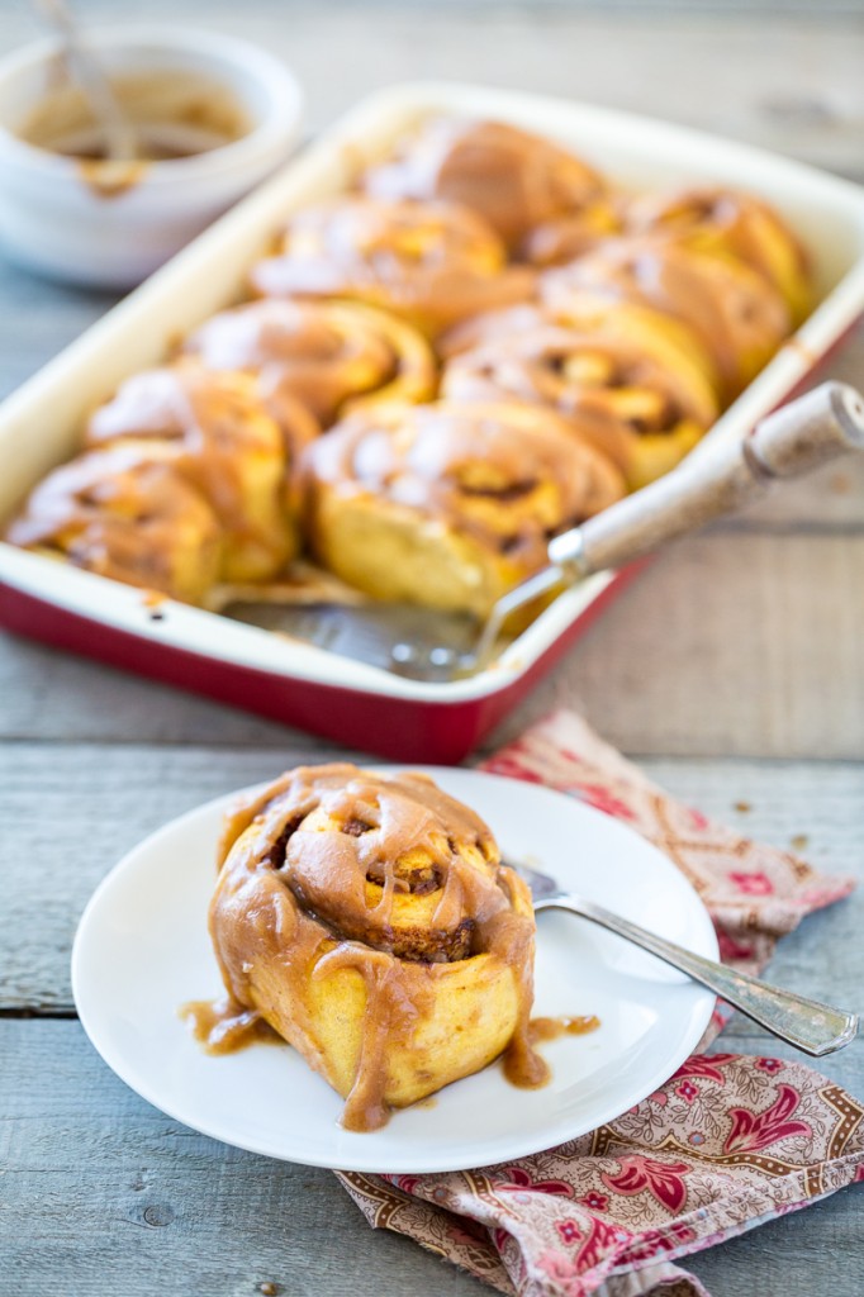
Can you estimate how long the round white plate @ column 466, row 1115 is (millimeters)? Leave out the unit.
180
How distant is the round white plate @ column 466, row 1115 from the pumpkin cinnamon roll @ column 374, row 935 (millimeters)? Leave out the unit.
56
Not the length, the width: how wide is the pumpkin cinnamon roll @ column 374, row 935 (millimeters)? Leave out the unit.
96
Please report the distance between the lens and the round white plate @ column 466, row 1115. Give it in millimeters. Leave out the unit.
669
